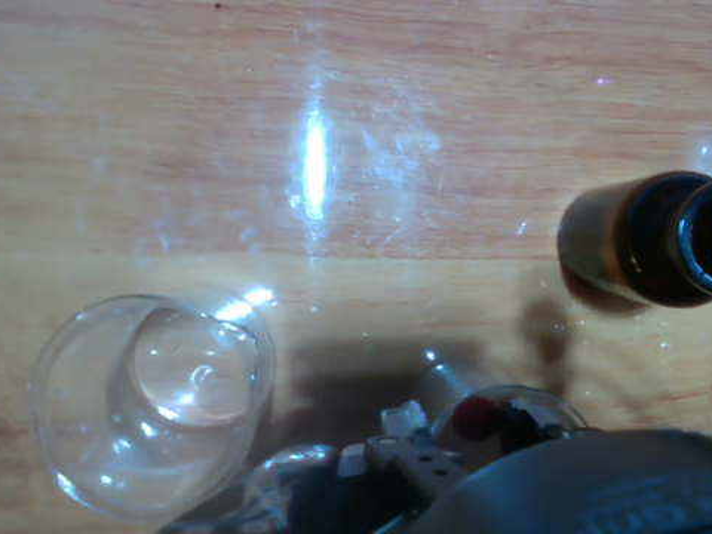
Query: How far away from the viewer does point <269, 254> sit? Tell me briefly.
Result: That's 0.334m.
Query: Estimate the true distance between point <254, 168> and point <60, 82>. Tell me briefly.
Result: Roughly 0.102m.
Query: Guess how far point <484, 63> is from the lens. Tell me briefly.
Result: I'd estimate 0.337m.
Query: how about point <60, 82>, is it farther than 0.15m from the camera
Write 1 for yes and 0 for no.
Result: 1
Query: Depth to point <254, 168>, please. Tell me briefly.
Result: About 0.333m from the camera.
